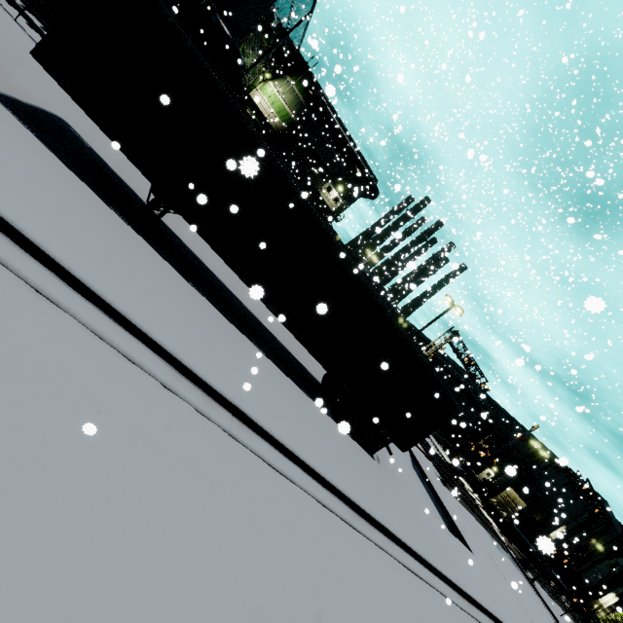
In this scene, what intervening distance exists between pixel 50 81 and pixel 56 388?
38.5ft

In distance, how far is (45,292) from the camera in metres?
3.81

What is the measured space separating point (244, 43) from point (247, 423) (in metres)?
25.3

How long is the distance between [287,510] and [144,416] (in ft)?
9.31

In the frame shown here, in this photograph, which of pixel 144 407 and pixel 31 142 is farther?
pixel 31 142

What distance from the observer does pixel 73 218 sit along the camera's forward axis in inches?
198

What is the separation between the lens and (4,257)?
3.62 meters

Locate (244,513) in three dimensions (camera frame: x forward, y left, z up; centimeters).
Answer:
(423, 91, -274)

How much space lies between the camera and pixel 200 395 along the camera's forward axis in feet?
16.5

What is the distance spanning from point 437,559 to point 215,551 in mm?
8660

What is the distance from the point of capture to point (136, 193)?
10000 millimetres

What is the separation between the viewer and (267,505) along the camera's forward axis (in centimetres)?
474

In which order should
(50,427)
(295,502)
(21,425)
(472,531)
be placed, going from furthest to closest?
(472,531) → (295,502) → (50,427) → (21,425)

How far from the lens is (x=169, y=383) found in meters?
4.59

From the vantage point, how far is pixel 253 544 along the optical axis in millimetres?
3988

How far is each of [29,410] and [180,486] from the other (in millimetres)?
1746

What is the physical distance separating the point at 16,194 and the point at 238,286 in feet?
28.2

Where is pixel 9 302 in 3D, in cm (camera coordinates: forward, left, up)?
(339, 329, 10)

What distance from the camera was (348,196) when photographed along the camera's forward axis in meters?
39.1

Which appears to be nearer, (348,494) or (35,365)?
(35,365)

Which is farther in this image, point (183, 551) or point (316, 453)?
point (316, 453)

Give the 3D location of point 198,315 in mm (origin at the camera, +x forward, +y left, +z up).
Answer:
(6496, 2365, -91)

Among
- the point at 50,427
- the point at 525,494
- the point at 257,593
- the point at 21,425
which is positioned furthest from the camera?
the point at 525,494
